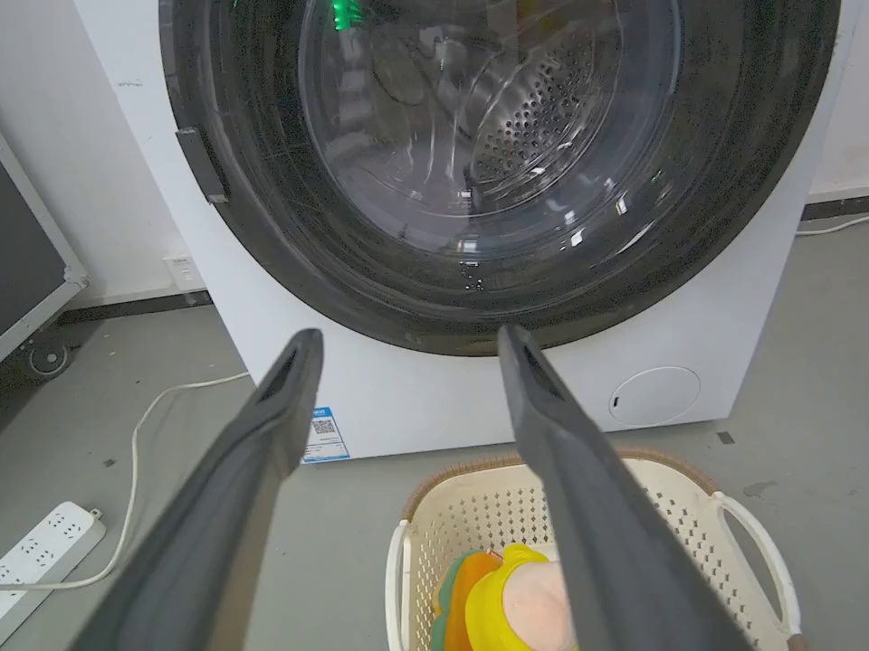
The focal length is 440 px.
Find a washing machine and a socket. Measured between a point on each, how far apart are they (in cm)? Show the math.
Washing machine: pixel (456, 168), depth ≈ 43.8 cm
Socket: pixel (178, 263), depth ≈ 107.0 cm
Offset across the image ≈ 62.8 cm
Depth offset = 107.0 - 43.8 = 63.2 cm
Total distance = sqrt(offset across the image^2 + depth offset^2) = sqrt(62.8^2 + 63.2^2) = 89.1 cm
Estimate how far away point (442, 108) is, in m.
0.407
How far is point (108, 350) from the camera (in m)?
1.077
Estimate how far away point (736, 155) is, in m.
0.342
